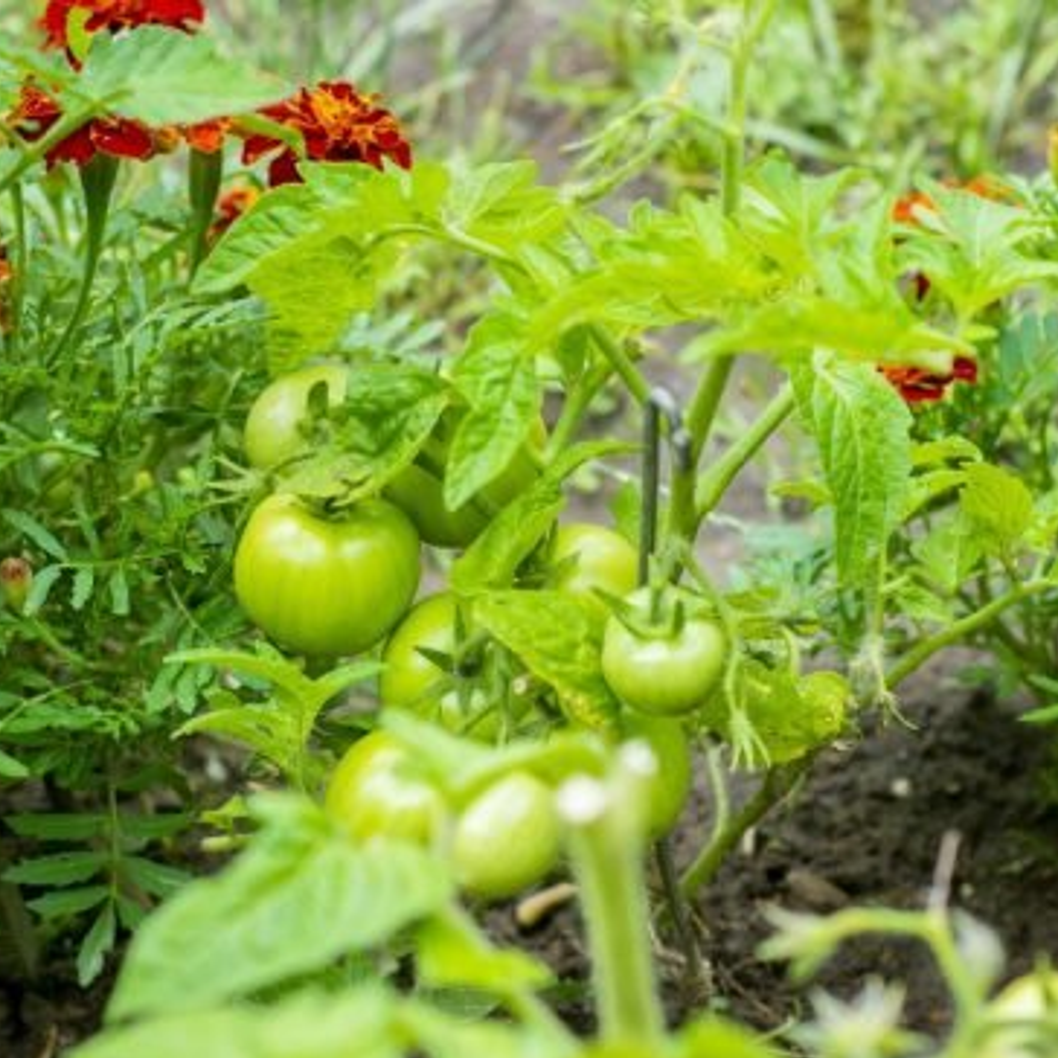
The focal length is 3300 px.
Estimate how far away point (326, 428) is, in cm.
108.2
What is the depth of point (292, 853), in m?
0.832
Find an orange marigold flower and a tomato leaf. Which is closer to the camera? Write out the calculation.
Orange marigold flower: at (329, 132), depth: about 111.2 cm
Tomato leaf: at (274, 914), depth: about 81.9 cm
Comparison: 81.9 < 111.2
Closer to the camera: tomato leaf
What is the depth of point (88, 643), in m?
1.167
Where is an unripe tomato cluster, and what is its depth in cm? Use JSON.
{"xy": [443, 646], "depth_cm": 106.7}
